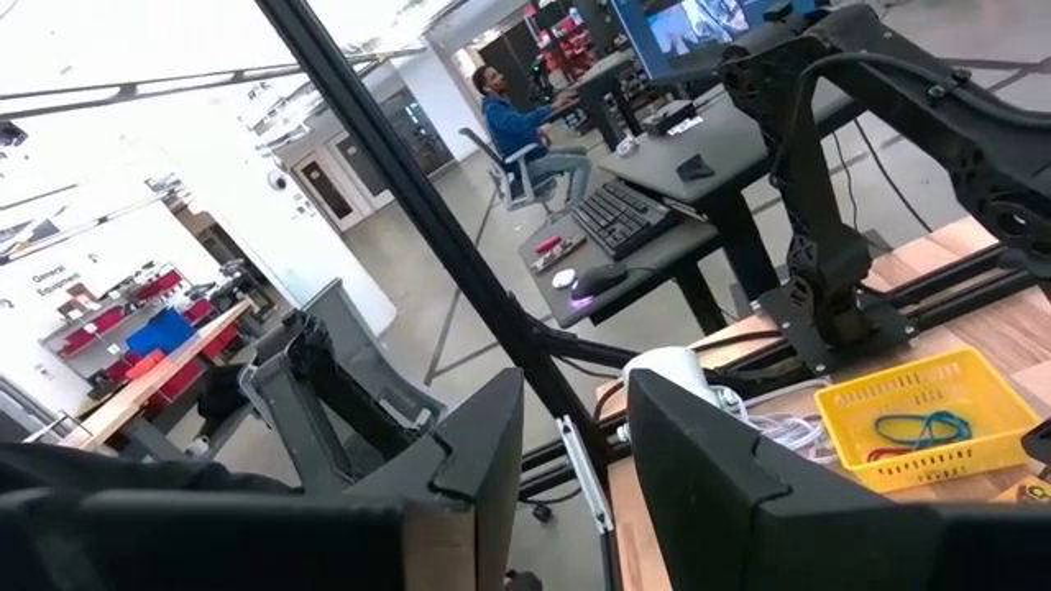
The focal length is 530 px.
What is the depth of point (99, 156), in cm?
415.9
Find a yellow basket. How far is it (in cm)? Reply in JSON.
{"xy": [946, 383], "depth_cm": 54.6}
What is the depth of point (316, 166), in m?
5.116
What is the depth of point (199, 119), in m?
3.928
